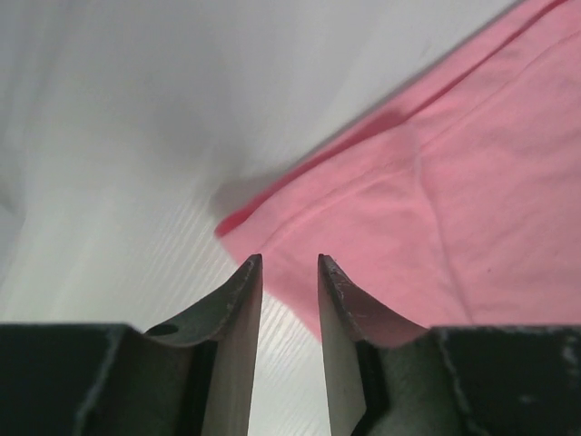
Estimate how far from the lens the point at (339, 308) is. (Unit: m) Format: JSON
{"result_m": 0.090}
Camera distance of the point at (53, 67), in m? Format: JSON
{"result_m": 0.153}
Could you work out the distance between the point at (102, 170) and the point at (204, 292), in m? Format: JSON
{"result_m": 0.082}
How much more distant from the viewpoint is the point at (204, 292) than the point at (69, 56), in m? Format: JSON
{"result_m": 0.046}
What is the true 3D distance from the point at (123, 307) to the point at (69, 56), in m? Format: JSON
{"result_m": 0.126}
